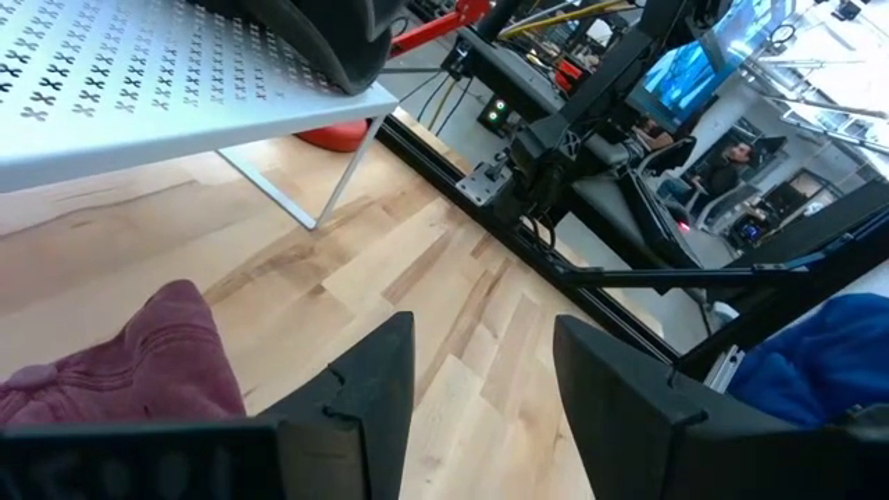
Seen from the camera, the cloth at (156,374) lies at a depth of 21.9 cm.
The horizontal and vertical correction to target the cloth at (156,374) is 15.4 cm to the left and 7.5 cm down.
